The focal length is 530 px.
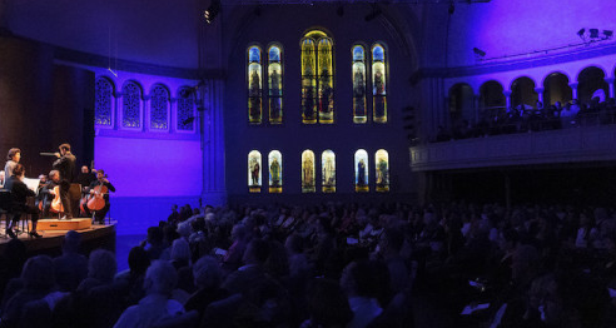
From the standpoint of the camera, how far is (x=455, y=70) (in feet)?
75.3

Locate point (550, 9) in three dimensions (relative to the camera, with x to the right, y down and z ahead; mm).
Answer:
(8914, -5745, 20547)

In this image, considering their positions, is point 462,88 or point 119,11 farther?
point 462,88

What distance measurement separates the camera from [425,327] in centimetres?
369

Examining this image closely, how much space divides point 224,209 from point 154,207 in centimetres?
651

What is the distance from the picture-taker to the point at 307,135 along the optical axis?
24.2m

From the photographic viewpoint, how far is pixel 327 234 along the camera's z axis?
7.61 meters

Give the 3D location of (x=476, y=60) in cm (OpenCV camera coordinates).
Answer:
(692, -430, 2275)

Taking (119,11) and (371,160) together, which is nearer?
(119,11)

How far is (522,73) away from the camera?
21868mm

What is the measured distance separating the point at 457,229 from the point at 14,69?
12.9m

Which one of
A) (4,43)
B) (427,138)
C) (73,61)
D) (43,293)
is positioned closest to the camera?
(43,293)

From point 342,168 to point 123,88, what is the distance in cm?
1009

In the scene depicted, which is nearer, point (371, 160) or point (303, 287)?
point (303, 287)

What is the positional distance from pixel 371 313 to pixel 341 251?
9.79 feet

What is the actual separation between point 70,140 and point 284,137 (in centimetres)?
1017

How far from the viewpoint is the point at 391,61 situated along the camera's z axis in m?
24.7

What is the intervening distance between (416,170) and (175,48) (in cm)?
1137

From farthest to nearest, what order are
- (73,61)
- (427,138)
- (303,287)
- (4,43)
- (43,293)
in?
1. (427,138)
2. (73,61)
3. (4,43)
4. (303,287)
5. (43,293)

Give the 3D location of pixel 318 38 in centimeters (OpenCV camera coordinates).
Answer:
(47, -584, 2470)

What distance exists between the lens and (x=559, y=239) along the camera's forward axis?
784 cm

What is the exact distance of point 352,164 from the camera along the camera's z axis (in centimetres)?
2427

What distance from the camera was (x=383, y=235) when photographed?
20.2 ft
